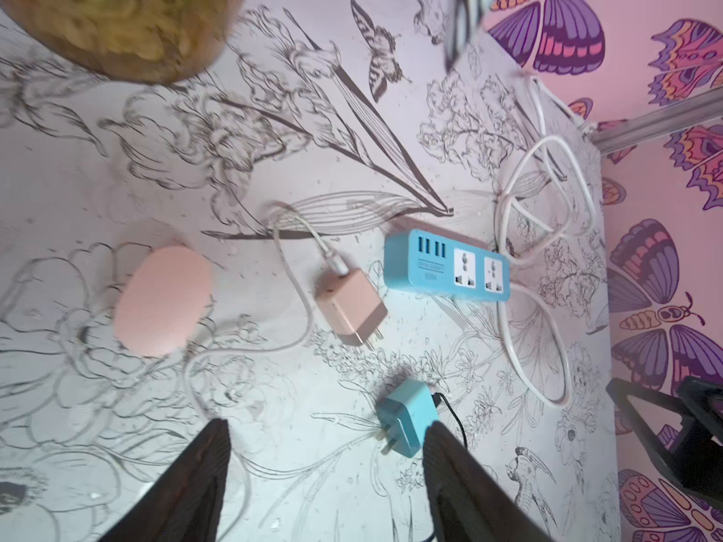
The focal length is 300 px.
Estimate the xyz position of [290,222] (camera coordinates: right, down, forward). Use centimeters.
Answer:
(-5.7, -3.6, 23.6)

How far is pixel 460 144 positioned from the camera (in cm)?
38.7

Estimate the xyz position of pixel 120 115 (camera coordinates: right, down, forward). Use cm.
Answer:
(-14.8, -9.0, 17.1)

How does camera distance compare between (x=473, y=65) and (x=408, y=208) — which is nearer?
(x=408, y=208)

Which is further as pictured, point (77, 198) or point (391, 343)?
point (391, 343)

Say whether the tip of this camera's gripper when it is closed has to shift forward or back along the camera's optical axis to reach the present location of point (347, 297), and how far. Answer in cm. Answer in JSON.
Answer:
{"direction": "forward", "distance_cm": 13.8}

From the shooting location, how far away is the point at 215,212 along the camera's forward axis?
20.2 cm

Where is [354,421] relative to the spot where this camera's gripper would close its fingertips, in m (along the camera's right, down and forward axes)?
(0.003, 0.068, 0.161)

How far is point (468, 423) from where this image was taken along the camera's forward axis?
1.138ft

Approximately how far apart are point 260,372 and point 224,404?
29 millimetres

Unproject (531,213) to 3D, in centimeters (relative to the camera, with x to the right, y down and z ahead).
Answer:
(24.9, -8.1, 48.1)

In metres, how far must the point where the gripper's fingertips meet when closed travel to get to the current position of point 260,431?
0.14

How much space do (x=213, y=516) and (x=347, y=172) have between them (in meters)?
0.25

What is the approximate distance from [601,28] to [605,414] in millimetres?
575

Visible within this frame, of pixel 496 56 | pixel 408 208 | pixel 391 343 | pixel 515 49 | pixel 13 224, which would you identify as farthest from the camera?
pixel 515 49

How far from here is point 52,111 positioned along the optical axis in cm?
15.1

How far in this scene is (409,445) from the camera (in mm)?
256

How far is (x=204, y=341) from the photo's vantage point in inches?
7.51

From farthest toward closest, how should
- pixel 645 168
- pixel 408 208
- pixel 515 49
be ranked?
1. pixel 645 168
2. pixel 515 49
3. pixel 408 208

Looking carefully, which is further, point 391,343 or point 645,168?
point 645,168

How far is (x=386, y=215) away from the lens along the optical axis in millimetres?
300

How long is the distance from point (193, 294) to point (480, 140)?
0.39 meters

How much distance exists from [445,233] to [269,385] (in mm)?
241

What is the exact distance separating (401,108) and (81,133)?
0.915 feet

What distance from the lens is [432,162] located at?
350 millimetres

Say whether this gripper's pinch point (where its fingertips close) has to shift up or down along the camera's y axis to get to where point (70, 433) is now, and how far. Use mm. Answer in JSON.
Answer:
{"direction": "down", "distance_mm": 32}

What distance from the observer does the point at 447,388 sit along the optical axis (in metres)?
0.33
